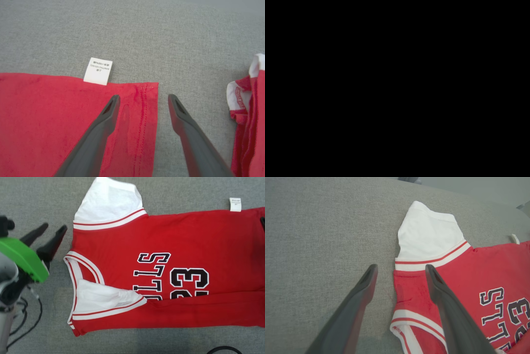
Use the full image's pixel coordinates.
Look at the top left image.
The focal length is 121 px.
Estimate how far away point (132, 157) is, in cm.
11.8
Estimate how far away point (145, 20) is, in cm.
17.7
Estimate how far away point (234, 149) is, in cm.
12.4
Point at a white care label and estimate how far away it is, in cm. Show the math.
Pixel: (98, 71)
Endpoints: (86, 69), (109, 73)
Span in pixels = sqrt((109 - 86)^2 + (73 - 69)^2) = 23 px
Real span ≈ 2.9 cm
Depth = focal length * real span / span in pixels = 121 * 2.9 / 23 = 15.3 cm
